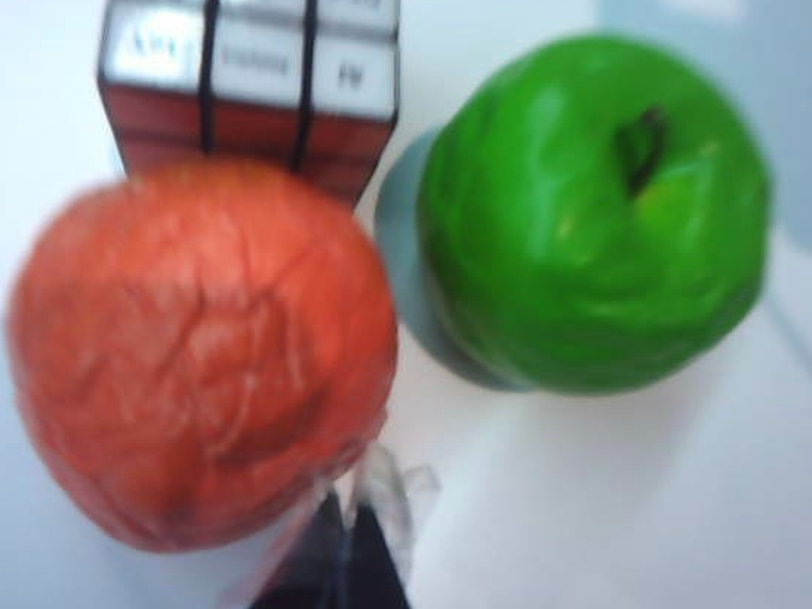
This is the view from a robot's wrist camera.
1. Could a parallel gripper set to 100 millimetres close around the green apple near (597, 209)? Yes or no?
Yes
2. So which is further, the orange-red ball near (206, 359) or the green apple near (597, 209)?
green apple
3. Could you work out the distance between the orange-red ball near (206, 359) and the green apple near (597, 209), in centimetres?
7.6
